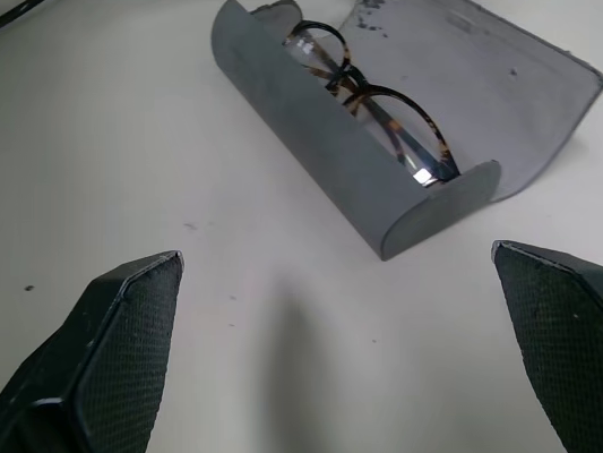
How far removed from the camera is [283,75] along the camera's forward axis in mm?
197

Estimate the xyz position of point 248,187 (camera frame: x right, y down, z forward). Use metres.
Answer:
(-0.023, -0.017, 0.192)

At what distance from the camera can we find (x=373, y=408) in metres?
0.132

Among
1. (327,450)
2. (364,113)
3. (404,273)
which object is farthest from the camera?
(364,113)

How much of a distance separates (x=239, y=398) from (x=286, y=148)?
0.382 feet

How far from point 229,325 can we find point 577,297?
10.6 cm

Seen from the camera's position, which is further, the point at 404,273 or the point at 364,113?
the point at 364,113

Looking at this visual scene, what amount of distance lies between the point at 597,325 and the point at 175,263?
3.08 inches

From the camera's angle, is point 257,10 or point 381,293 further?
point 257,10

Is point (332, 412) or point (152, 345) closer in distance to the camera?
point (152, 345)

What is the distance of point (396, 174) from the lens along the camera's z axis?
16.0 cm

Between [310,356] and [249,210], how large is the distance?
0.222ft

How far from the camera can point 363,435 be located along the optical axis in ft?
0.416

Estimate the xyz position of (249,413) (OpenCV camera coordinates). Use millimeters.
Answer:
(-16, 56, 131)

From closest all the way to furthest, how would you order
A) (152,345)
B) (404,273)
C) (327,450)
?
(152,345), (327,450), (404,273)

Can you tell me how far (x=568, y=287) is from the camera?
0.075 meters

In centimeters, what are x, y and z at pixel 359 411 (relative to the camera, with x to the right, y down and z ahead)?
(1.7, 5.5, 13.2)

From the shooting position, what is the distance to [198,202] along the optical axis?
0.185 m

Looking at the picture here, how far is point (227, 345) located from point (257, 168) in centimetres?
8.6

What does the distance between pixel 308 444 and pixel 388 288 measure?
0.061m

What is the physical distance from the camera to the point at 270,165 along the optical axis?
0.201 meters

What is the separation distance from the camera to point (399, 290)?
160 mm

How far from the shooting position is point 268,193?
191 millimetres
